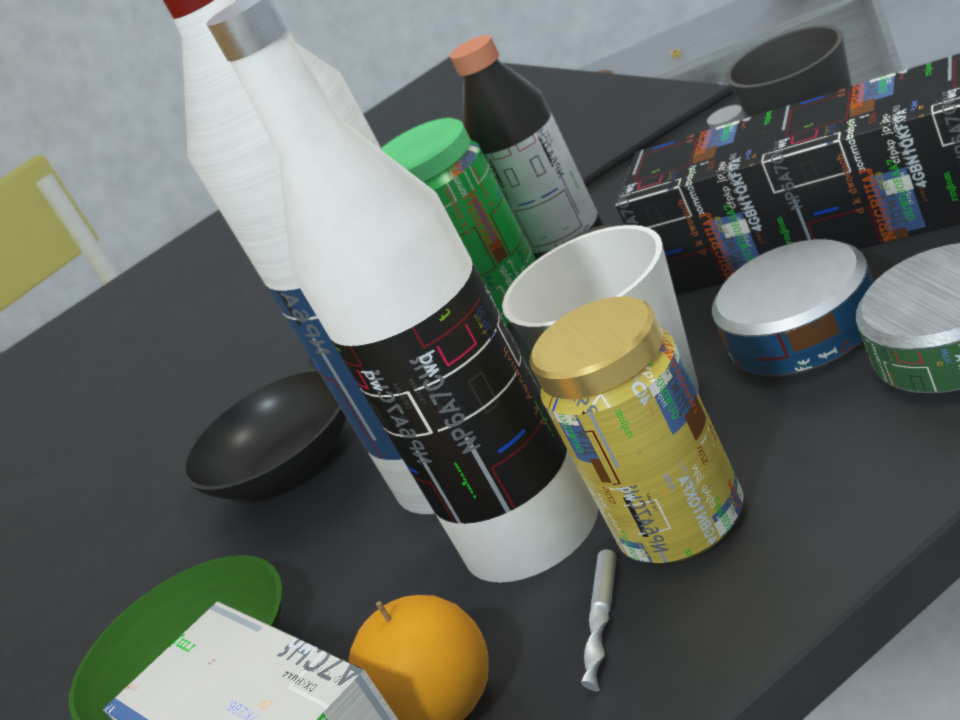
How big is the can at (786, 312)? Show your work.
Actual span ~ 8.2 cm
Edges: (722, 338), (872, 278)
Span in the image = sqrt((872 - 722)**2 + (338 - 278)**2) = 162 px
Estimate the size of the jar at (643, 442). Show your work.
Actual span ~ 12.5 cm
Edges: (577, 309), (699, 554)
Span in the image = sqrt((699 - 577)**2 + (554 - 309)**2) = 274 px
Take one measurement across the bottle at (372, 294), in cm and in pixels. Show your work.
Actual span ~ 7.4 cm
Edges: (321, 322), (464, 246)
Span in the image = sqrt((464 - 321)**2 + (322 - 246)**2) = 162 px
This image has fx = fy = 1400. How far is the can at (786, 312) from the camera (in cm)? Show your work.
Distance = focal length * actual span / span in the image = 1400 * 8.2 / 162 = 70.9 cm
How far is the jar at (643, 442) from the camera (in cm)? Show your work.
Distance = focal length * actual span / span in the image = 1400 * 12.5 / 274 = 63.9 cm
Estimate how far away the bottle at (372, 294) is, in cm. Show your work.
Distance = focal length * actual span / span in the image = 1400 * 7.4 / 162 = 64.0 cm
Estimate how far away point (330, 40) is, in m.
3.686
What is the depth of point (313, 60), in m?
0.690
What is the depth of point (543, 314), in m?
0.768
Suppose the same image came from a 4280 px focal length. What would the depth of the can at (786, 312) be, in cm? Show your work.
Distance = focal length * actual span / span in the image = 4280 * 8.2 / 162 = 216.6 cm
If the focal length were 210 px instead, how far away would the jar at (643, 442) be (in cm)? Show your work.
Distance = focal length * actual span / span in the image = 210 * 12.5 / 274 = 9.6 cm
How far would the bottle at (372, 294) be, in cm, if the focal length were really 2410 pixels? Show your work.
Distance = focal length * actual span / span in the image = 2410 * 7.4 / 162 = 110.1 cm
